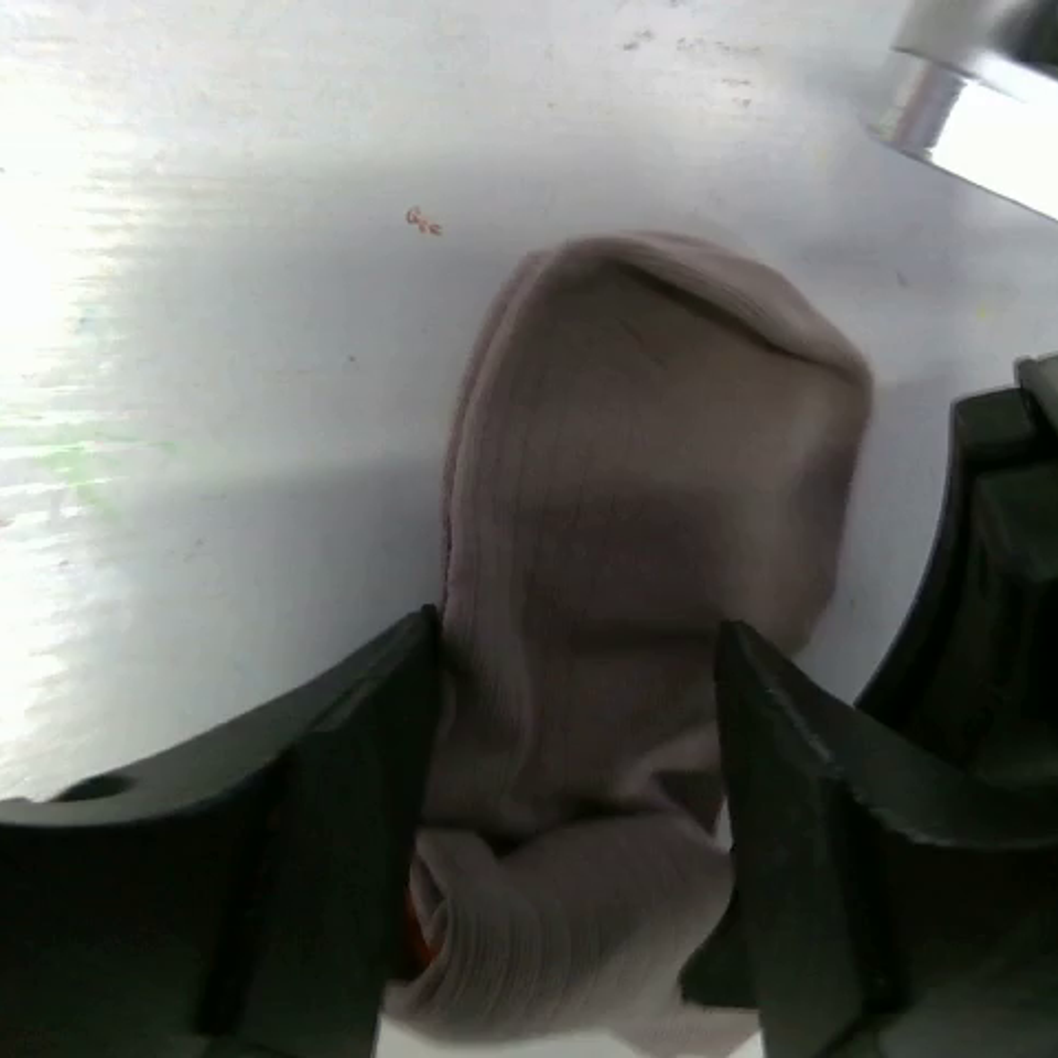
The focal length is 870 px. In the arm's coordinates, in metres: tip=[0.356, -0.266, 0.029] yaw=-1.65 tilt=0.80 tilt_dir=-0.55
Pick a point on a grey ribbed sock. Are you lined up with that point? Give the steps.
Grey ribbed sock: at (662, 424)
Spot straight below the gripper: (562, 625)
Gap right in the picture ≈ 0.018 m
Gap up in the picture ≈ 0.036 m
Picture right, in the arm's axes = (cos(yaw), sin(yaw)) = (cos(-1.65), sin(-1.65)) = (-0.079, -0.997)
Picture up, in the arm's axes = (-sin(yaw), cos(yaw)) = (0.997, -0.079)
Move = gap right · picture right + gap up · picture up = 0.018 · (-0.079, -0.997) + 0.036 · (0.997, -0.079) = (0.034, -0.021) m
Target = tip + move = (0.356, -0.266) + (0.034, -0.021) = (0.390, -0.287) m
Length of the move = √(0.034² + (-0.021)²) = 0.040 m
Lined up (within 0.02 m)? 0.040 ≥ 0.02, so no
